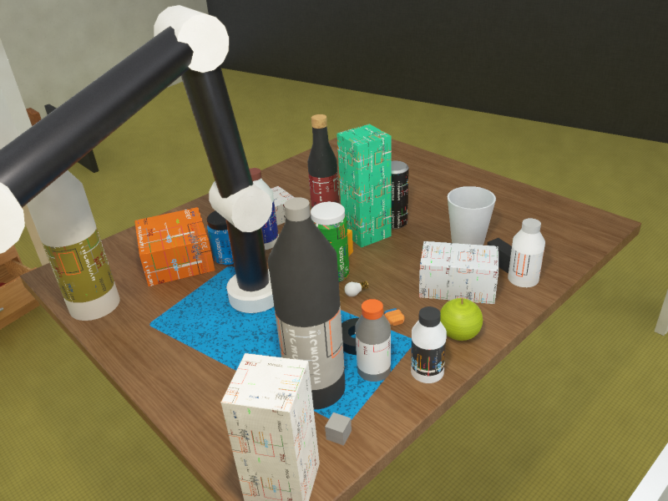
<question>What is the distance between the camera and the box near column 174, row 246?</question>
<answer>108.8 cm.</answer>
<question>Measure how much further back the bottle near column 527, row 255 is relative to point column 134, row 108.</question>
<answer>31.0 cm.</answer>
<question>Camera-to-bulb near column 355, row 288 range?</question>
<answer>103.7 cm.</answer>
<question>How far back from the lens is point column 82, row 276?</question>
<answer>99.1 cm.</answer>
